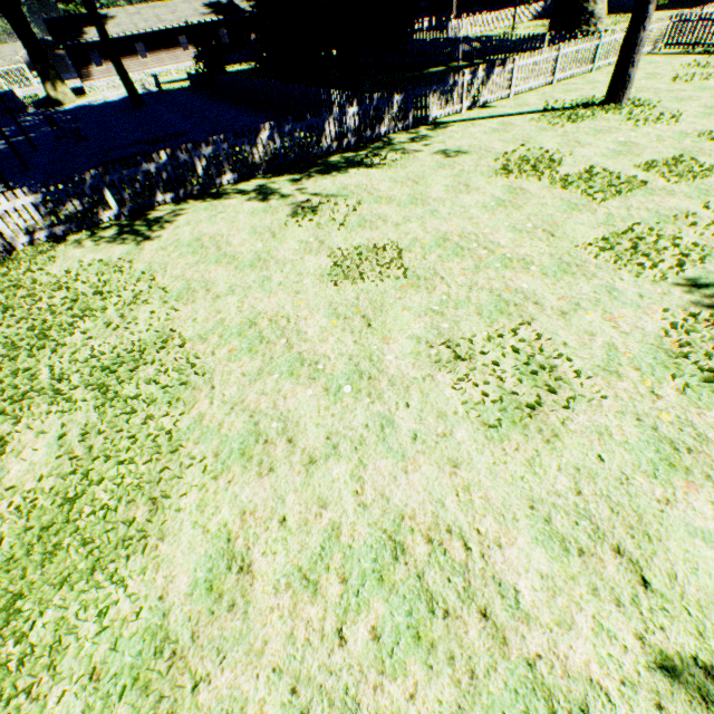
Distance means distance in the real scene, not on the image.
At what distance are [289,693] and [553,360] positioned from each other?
422 cm

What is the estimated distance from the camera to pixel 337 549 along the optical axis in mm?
3217

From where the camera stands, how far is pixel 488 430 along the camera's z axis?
3883 millimetres

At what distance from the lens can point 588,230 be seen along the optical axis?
6535 mm

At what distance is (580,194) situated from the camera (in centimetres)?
755

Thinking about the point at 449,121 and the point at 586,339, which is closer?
the point at 586,339

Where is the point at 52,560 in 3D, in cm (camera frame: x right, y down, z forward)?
(-290, 194, 341)

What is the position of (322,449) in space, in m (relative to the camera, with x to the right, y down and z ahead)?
(-0.38, 1.02, 3.97)

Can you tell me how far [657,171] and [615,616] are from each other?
9.26m

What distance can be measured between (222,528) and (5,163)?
25077 millimetres

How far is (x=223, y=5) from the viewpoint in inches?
1753

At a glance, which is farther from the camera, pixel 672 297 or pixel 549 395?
pixel 672 297

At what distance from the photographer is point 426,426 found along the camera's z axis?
158 inches

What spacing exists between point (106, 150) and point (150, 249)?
13.8m

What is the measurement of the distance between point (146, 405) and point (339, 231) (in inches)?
203

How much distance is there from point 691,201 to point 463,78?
31.9 ft

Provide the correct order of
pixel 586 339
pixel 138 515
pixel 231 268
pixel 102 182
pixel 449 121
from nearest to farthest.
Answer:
pixel 138 515, pixel 586 339, pixel 231 268, pixel 102 182, pixel 449 121

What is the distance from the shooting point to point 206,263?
751 centimetres

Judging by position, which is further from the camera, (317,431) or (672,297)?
(672,297)

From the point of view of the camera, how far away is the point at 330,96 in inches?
536

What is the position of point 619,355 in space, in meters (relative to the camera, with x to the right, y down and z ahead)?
(3.23, -0.02, 4.38)

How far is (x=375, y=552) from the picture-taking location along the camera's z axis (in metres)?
3.16

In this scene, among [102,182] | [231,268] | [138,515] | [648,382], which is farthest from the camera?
[102,182]
